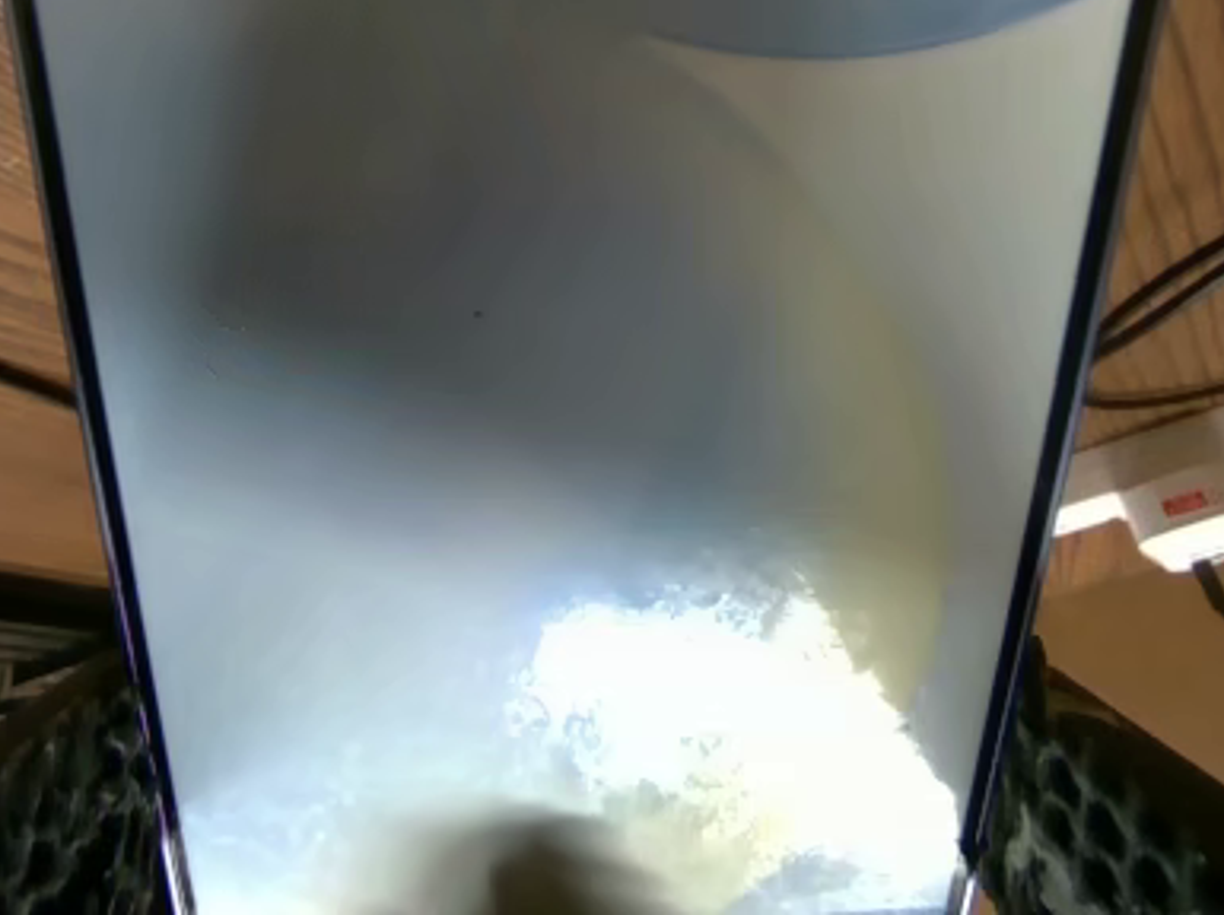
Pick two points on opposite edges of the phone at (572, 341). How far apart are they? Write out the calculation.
Actual size ≈ 7.3 cm
Edges: (71, 341), (1085, 341)
Size in pixels = 1085 - 71 = 1014 px
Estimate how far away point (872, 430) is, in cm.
7.6
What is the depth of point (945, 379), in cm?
7.4
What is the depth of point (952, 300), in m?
0.072
